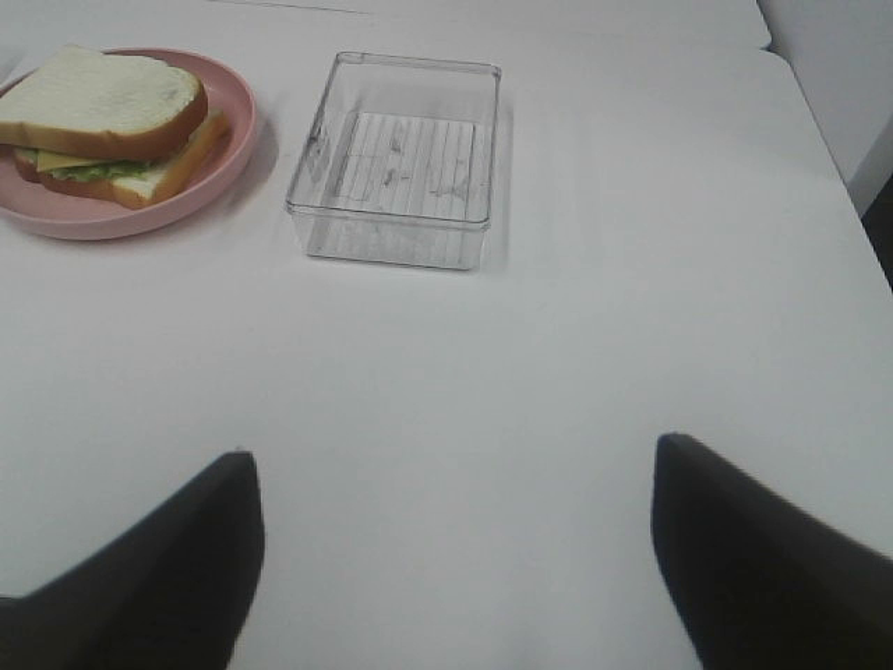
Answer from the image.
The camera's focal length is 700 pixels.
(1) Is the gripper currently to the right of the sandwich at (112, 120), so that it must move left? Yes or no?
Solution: yes
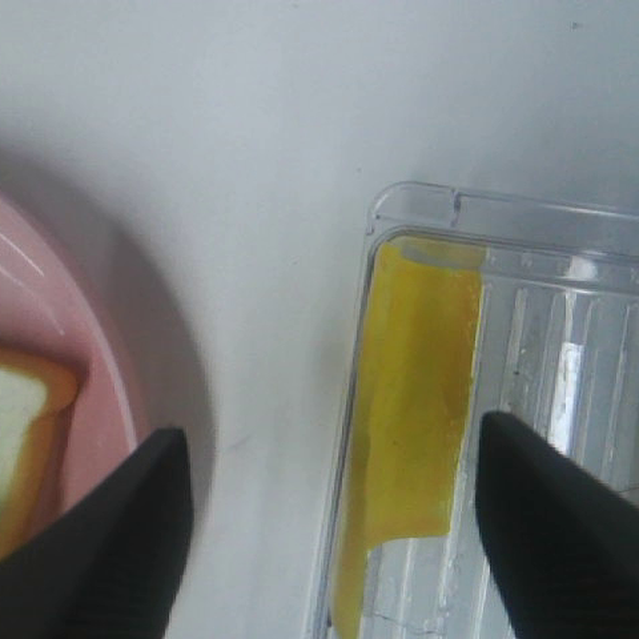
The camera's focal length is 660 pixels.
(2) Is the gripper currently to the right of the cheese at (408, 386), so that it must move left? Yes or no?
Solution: no
